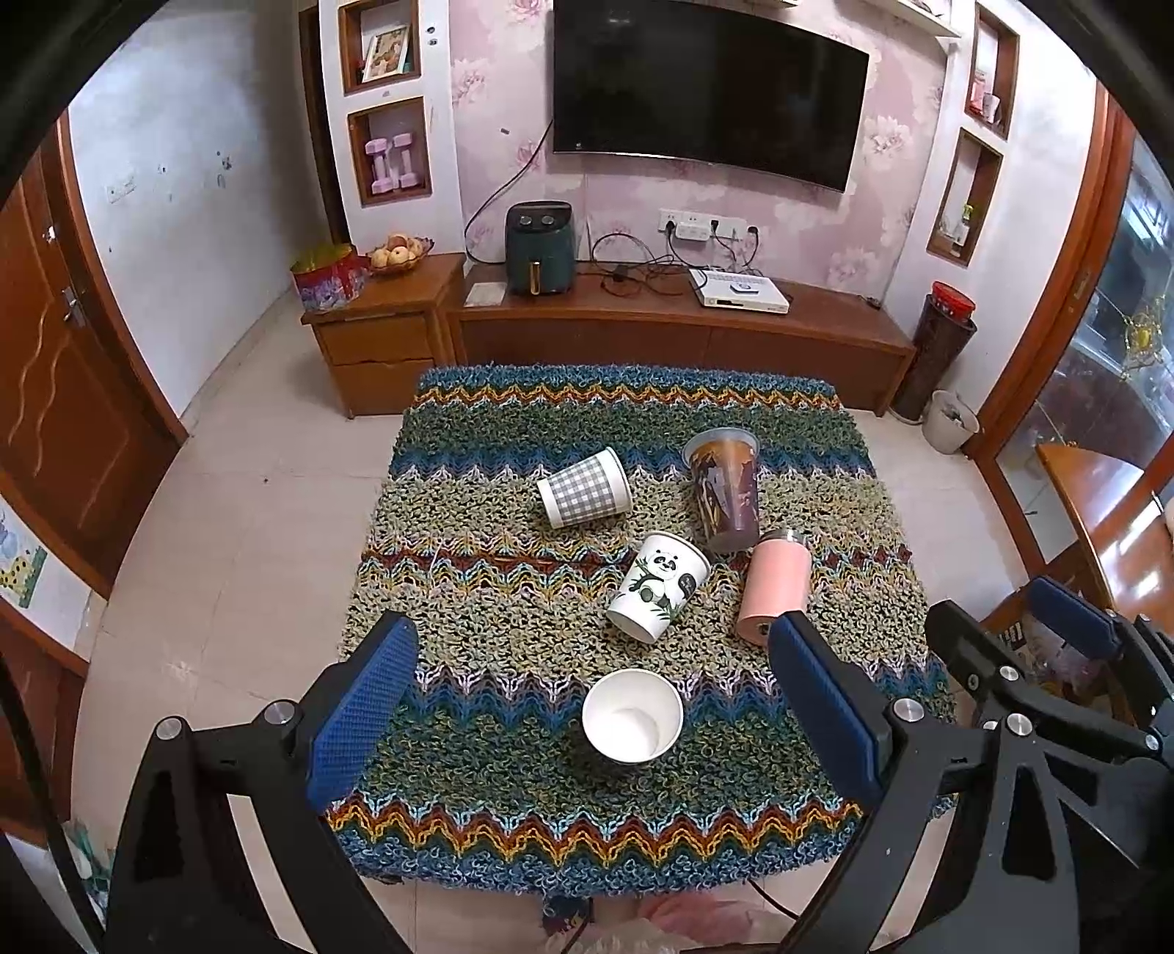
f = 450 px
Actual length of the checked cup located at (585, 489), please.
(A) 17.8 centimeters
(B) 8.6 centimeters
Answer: B
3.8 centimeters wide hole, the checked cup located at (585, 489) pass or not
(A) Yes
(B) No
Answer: B
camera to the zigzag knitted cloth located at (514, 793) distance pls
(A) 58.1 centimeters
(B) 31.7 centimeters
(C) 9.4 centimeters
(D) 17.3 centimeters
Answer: B
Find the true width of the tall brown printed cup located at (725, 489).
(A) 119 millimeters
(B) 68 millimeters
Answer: B
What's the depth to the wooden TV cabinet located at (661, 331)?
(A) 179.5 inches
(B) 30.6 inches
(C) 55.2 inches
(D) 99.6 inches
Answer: C
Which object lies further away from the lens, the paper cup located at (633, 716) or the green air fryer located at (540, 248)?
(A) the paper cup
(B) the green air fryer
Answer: B
